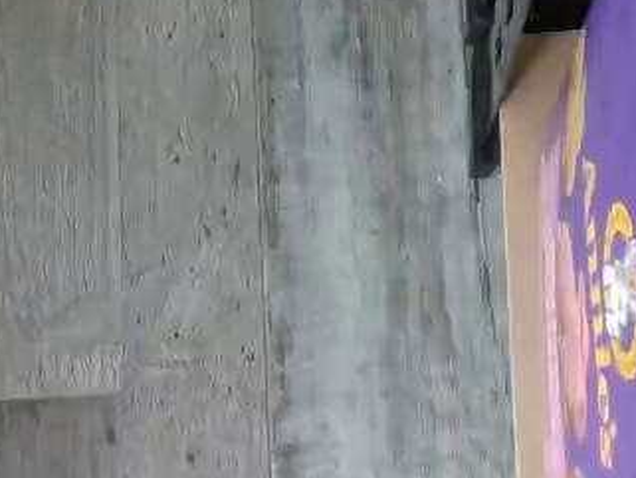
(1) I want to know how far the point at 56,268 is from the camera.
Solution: 0.479 meters
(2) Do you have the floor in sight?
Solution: Yes
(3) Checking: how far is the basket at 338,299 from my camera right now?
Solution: Not found
